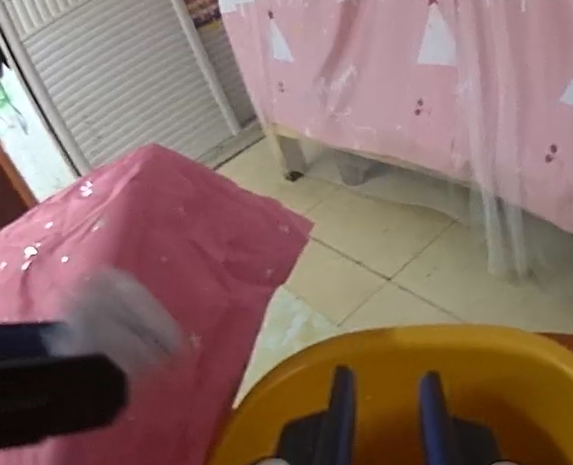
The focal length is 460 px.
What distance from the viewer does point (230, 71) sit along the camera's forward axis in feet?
7.117

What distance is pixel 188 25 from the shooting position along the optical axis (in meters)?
1.953

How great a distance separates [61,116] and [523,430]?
2034 millimetres

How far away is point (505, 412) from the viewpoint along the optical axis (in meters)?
0.240

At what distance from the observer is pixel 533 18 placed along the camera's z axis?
0.693m

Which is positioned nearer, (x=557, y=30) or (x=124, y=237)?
(x=124, y=237)

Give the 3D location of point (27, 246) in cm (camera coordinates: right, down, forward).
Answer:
(-18.7, 0.5, 29.5)

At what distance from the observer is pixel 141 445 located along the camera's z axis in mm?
175

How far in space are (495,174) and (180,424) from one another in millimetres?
865

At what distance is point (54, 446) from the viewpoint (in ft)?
0.444

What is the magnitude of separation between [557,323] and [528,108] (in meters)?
0.477

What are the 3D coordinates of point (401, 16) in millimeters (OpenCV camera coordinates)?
(241, -503, 966)

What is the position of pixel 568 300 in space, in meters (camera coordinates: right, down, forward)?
(0.636, 0.148, 0.907)

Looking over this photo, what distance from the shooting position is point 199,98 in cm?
211.7

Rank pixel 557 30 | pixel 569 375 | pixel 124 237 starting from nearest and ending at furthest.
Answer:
pixel 569 375, pixel 124 237, pixel 557 30

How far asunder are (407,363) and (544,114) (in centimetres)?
70.1

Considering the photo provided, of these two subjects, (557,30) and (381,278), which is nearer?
(557,30)

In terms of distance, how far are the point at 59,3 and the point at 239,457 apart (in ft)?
6.607

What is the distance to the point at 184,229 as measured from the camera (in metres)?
0.298

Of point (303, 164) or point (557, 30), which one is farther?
point (303, 164)

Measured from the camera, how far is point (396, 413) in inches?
10.95

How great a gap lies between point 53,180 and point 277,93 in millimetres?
1580

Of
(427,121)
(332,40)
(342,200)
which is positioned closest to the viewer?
(427,121)
